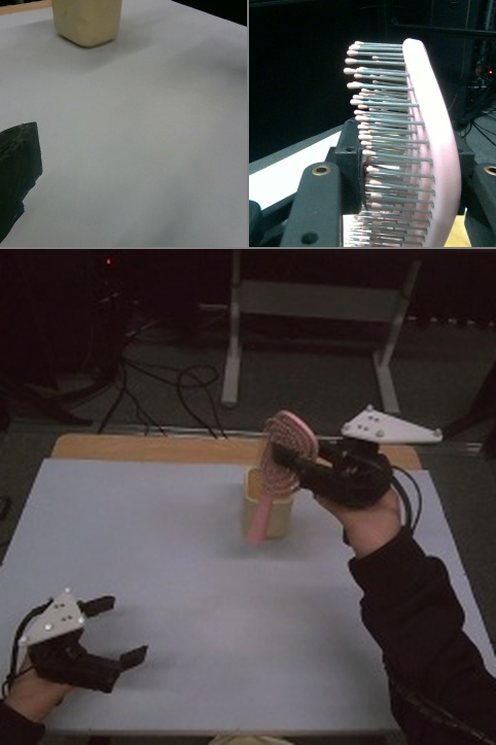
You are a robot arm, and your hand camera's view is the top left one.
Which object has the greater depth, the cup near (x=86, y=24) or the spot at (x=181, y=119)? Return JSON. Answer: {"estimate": "cup near (x=86, y=24)"}
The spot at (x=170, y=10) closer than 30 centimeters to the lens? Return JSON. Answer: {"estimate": false}
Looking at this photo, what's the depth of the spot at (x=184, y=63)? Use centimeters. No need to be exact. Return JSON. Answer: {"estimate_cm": 34}
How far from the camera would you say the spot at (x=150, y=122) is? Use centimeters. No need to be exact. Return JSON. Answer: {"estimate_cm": 24}
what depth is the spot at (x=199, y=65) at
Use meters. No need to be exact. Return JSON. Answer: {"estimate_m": 0.34}
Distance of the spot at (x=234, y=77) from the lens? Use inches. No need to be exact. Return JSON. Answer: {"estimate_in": 13}
